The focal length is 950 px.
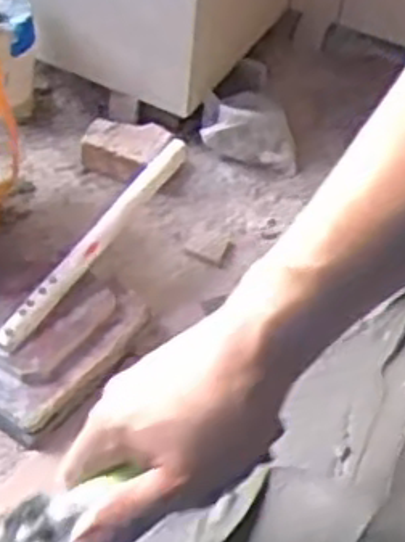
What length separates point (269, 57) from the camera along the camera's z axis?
135.3 cm

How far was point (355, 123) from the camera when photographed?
4.378ft

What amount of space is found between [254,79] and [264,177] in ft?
0.521

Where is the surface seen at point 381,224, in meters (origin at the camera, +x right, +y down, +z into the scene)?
(0.071, -0.018, 0.384)

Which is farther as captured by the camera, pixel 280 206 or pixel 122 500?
pixel 280 206

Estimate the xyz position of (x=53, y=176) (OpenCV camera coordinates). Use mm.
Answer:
(-191, -121, 1213)

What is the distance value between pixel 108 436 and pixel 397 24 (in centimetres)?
111.9

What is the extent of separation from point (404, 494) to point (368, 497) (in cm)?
2.1

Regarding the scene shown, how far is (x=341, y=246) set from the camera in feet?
1.289

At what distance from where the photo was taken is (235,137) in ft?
4.132

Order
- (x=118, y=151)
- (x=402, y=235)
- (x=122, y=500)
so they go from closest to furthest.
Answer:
(x=402, y=235), (x=122, y=500), (x=118, y=151)

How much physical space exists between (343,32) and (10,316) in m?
0.705

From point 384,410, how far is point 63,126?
2.671 ft

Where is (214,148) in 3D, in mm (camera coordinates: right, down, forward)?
(15, -161, 1274)

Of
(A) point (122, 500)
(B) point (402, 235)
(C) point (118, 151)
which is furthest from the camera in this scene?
(C) point (118, 151)

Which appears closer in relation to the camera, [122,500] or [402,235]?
[402,235]

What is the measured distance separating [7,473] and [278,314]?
59.9 cm

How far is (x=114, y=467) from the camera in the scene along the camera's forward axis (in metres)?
0.445

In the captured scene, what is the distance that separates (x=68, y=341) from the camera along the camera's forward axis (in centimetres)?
99.8

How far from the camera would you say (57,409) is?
3.099 feet

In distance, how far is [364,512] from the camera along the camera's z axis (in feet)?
1.741

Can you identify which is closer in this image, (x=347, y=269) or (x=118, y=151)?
(x=347, y=269)

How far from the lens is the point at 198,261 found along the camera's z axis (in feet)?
3.765
